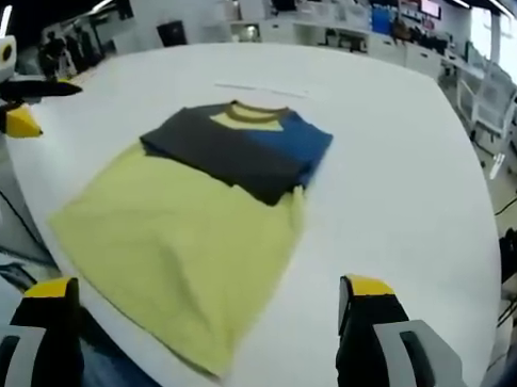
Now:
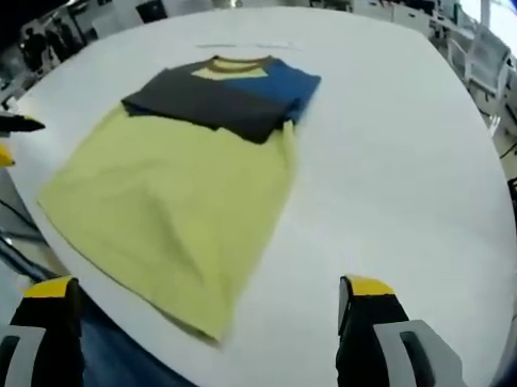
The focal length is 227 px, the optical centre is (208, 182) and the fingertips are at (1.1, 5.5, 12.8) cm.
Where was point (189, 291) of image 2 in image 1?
[195, 333]
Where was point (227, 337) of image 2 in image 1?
[229, 375]
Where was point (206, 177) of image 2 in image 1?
[218, 234]
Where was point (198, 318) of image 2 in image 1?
[203, 357]
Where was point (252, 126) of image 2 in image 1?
[265, 187]
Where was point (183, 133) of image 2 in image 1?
[199, 184]
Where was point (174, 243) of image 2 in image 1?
[183, 290]
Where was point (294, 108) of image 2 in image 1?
[306, 171]
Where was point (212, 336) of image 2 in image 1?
[215, 373]
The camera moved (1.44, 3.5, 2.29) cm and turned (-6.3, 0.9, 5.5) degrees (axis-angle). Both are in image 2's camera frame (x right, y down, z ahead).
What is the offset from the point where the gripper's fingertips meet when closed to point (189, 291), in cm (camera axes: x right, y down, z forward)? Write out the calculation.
Same point in image 1: (195, 333)
Lens distortion: too large to triangulate
Estimated depth: about 16.5 cm
Right of the camera: about -1.5 cm
Down from the camera: about 8.7 cm
Offset = (right, down, depth) - fingertips = (-1.5, 8.7, 16.5) - (1.1, 5.5, 12.8) = (-2.6, 3.2, 3.7) cm
Between the fingers? no
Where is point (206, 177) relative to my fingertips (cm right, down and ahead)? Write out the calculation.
Same point in image 1: (218, 234)
Lens distortion: small
Without the rotation = (218, 234) rotated by (6.3, -0.9, -5.5) degrees = (218, 207)
Shift in y = 207 - 177 = 30 px
Pixels from centre = 207 - 182 = 25 px
Depth = (focal length * move down - pixels from centre * move ahead) / shift = (227 * 3.5 - 25 * 2.29) / 30 = (794.5 - 57.25) / 30 = 737.25 / 30 = 24.6 cm
Right of the camera = (x - centre x) * depth / focal length = (206 - 208) * 24.6 / 227 = -0.2 cm
Down from the camera = (y - centre y) * depth / focal length = (177 - 182) * 24.6 / 227 = -0.5 cm
Offset = (right, down, depth) - fingertips = (-0.2, -0.5, 24.6) - (1.1, 5.5, 12.8) = (-1.3, -6.0, 11.8) cm
Between the fingers? no
